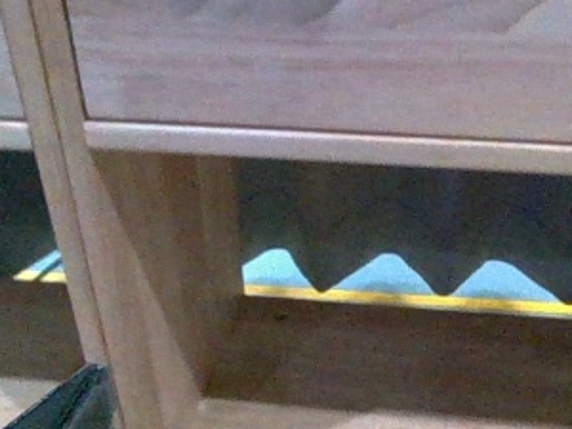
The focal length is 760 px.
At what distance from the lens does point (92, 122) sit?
0.471 meters

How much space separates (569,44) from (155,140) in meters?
0.243

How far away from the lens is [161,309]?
621 mm

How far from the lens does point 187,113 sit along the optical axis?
0.453 metres

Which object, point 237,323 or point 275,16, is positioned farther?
point 237,323

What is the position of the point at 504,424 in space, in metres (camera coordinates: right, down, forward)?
(0.214, 0.206, 0.726)

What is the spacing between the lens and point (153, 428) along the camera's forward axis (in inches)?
25.31

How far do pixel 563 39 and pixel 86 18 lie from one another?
260 millimetres

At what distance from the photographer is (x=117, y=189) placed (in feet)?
1.695

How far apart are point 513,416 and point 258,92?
0.468m

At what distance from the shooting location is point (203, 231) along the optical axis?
0.696 meters

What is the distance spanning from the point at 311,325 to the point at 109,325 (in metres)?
0.359

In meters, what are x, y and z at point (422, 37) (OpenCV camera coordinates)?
(0.072, -0.094, 0.397)

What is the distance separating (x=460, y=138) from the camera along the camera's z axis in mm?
425

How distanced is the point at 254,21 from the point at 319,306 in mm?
535

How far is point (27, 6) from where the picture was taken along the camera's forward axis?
17.32 inches

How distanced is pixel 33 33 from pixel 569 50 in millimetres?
298

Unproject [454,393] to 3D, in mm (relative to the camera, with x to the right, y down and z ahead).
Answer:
(174, 184, 766)

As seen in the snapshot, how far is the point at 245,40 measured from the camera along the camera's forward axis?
0.421 m
